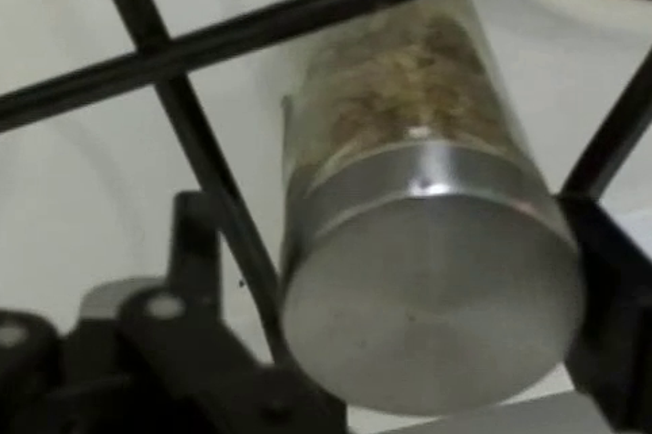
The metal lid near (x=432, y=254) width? 41 millimetres, roughly.
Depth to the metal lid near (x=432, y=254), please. Around 139 millimetres.
